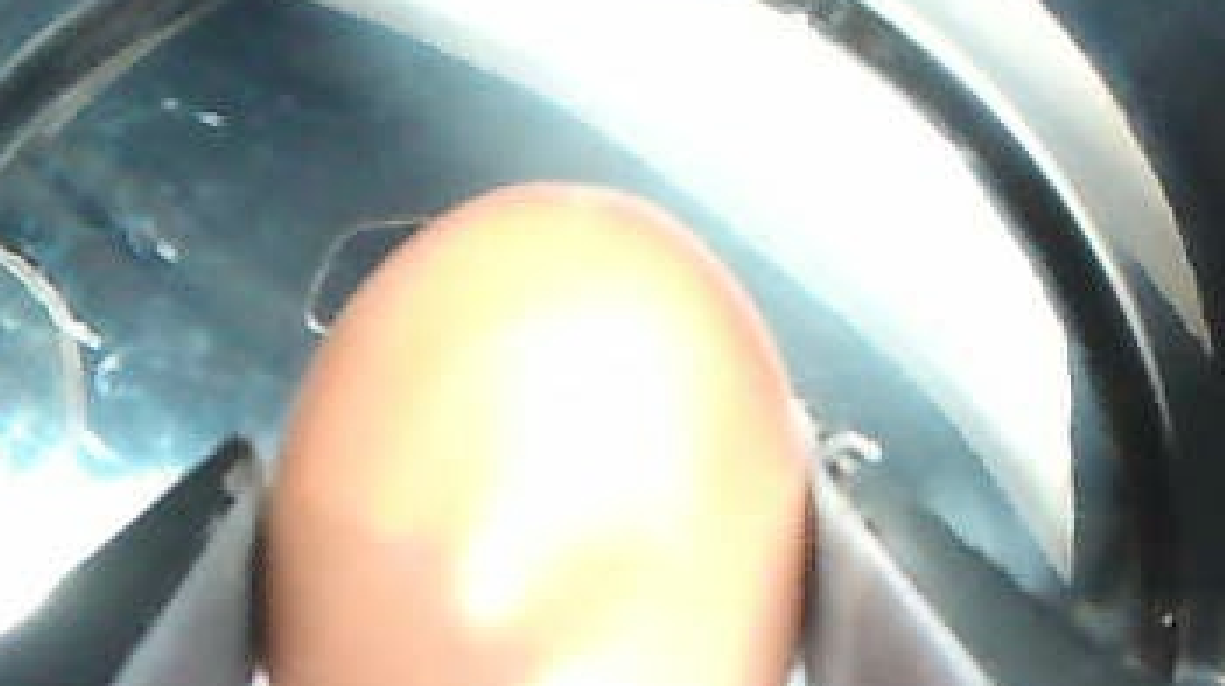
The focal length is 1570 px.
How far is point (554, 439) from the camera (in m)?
0.113
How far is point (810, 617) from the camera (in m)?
0.127
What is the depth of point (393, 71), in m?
0.166
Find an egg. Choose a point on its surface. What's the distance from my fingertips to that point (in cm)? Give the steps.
Where the fingertips would meet: pixel (551, 478), depth ≈ 13.4 cm
Egg: pixel (537, 526), depth ≈ 11.1 cm
Ahead = object depth - fingertip depth = 11.1 - 13.4 = -2.3 cm
Right of the fingertips ≈ -0.1 cm
Down from the fingertips ≈ -0.1 cm
Total distance = sqrt(ahead^2 + right^2 + down^2) = sqrt((-2.3)^2 + (-0.1)^2 + (-0.1)^2) = 2.3 cm
